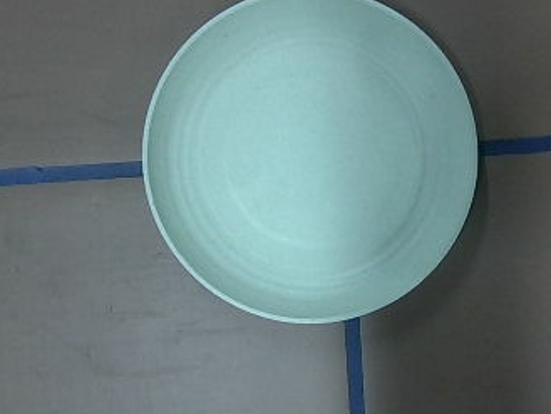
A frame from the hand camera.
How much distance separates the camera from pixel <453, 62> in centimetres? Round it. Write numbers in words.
forty-seven centimetres
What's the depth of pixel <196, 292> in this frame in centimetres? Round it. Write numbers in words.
fifty centimetres
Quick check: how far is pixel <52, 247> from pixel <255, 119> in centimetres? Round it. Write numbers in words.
fifteen centimetres
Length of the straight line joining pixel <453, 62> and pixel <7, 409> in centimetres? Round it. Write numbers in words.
thirty-six centimetres
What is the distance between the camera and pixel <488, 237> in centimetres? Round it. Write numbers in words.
forty-eight centimetres
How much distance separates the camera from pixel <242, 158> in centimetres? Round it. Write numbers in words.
forty-nine centimetres
